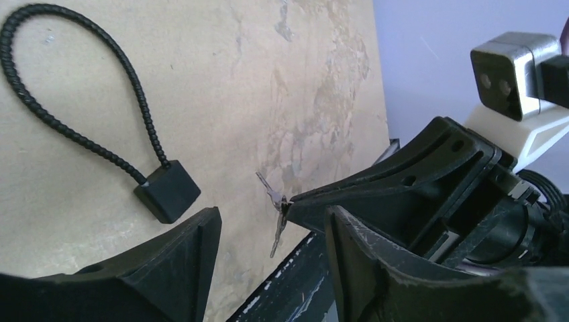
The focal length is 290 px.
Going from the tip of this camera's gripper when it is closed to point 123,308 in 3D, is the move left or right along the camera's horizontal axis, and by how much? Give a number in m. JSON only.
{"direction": "left", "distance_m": 0.027}

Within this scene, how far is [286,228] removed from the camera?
1.091 feet

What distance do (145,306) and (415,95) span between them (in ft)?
2.225

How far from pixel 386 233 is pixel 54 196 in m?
0.196

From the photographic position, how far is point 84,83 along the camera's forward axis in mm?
167

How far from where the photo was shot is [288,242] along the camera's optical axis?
0.336 meters

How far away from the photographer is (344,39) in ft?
1.534

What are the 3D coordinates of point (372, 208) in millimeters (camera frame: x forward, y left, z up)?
(186, -54, -29)

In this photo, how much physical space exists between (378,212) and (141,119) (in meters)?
0.170

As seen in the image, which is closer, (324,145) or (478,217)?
(478,217)

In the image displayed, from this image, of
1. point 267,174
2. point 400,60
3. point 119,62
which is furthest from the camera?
point 400,60

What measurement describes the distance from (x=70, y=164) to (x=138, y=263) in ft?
0.403

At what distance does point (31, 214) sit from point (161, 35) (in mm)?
139

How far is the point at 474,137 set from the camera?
6.37 inches

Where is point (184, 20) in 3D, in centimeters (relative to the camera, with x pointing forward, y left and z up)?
(22.3, 8.1, 11.2)

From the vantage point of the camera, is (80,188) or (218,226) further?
(80,188)

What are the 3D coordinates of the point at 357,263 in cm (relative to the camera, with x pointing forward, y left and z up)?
(8.6, -2.1, -3.0)

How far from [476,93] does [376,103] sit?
19.9 centimetres

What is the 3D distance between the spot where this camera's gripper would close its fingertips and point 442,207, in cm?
9.9

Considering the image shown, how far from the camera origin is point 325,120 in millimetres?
409

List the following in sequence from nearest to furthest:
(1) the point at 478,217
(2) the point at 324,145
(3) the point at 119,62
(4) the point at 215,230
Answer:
(4) the point at 215,230 < (1) the point at 478,217 < (3) the point at 119,62 < (2) the point at 324,145

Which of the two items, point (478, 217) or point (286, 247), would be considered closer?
point (478, 217)

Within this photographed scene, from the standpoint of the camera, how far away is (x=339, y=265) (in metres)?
0.115

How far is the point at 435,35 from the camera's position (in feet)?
1.893

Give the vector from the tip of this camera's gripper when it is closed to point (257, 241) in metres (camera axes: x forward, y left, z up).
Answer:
(0.141, 0.024, -0.053)

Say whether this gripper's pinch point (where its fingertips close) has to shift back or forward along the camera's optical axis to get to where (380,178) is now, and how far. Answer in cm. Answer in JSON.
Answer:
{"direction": "forward", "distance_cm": 4.2}

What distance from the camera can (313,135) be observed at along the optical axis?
1.255ft
